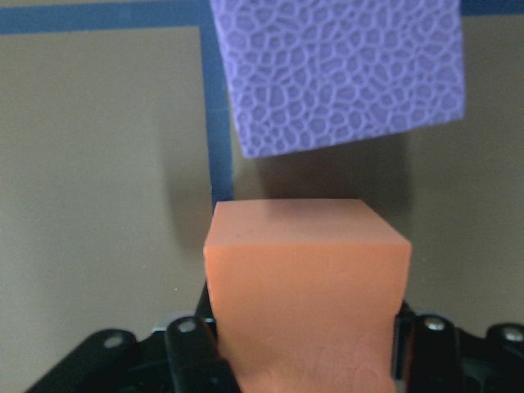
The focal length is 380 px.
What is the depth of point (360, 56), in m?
0.09
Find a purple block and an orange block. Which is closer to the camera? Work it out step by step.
Purple block: at (324, 73), depth: about 9.4 cm
Orange block: at (306, 273), depth: about 11.5 cm
Depths: 9.4 < 11.5
Answer: purple block
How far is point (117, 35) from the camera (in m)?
0.15
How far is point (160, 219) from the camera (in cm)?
17.1
